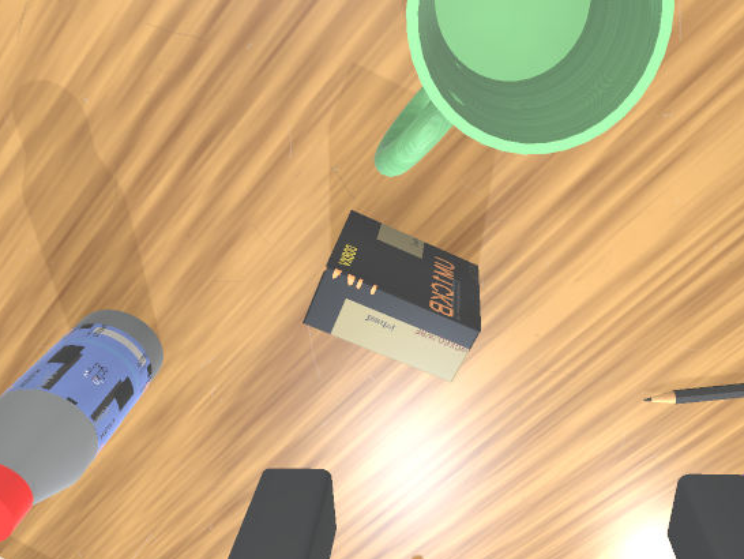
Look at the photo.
Q1. Give the straight-line distance between the bottle and the tool tip. Report lengths in centimeters.
A1. 21.8 centimetres

Q2. Say the move that gets the fingers lined up with the mug at 523,72. Report lengths in centimeters.
A2. Right: 1.8 centimetres / up: 6.0 centimetres

Q3. What lateral offset separates the box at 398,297 from the gripper's fingertips, in centimeters?
A3. Left: 3.2 centimetres

Q4. Please check if the fingers are aligned to pixel 686,167 within 4 centimetres.
A4. No

Q5. State the lateral offset of pixel 643,460 with respect to the gripper tips. Report lengths in centimeters.
A5. Right: 9.8 centimetres

Q6. What distance is pixel 48,172 from the robot's fingertips, in centimeters?
A6. 28.2 centimetres

Q7. Suppose you drive the end effector forward by 40 centimetres. Would you still come up short of the mug at 523,72?
A7. No

